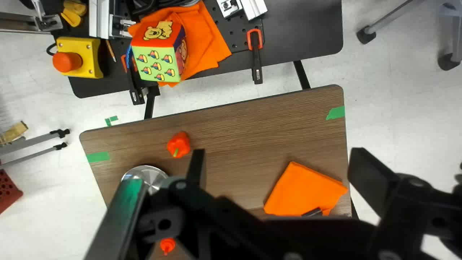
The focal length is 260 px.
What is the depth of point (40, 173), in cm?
153.5
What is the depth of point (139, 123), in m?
0.63
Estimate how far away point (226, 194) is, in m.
0.69
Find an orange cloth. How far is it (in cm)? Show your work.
Pixel: (300, 191)
Edge pixels: (274, 184), (332, 209)
Size in the image = sqrt((332 - 274)**2 + (209 - 184)**2) = 63 px
Real size ~ 16.0 cm
Depth = focal length * real size / size in the image = 260 * 16.0 / 63 = 66.0 cm
